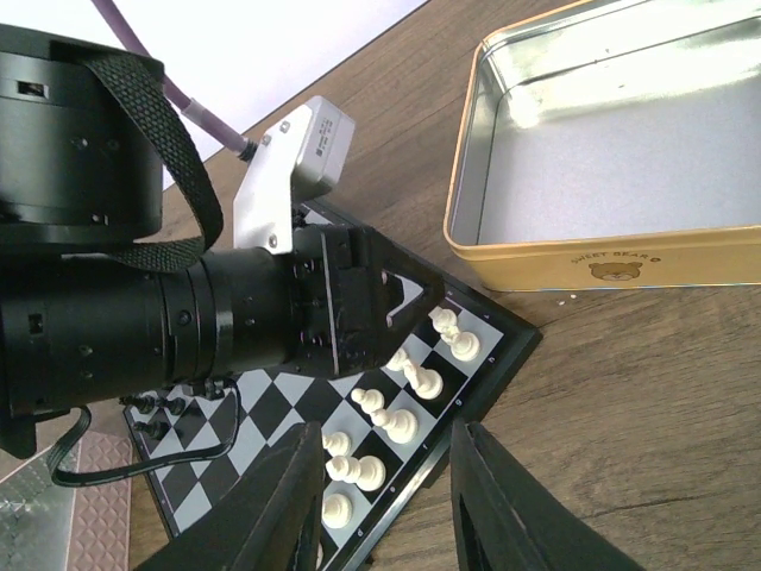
- Does the board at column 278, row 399 lie left or right of the jaws?
A) left B) right
- A) left
- Along the approach direction, how far is the board past the fingertips?
A) 21 centimeters B) 5 centimeters C) 8 centimeters D) 13 centimeters
- A) 21 centimeters
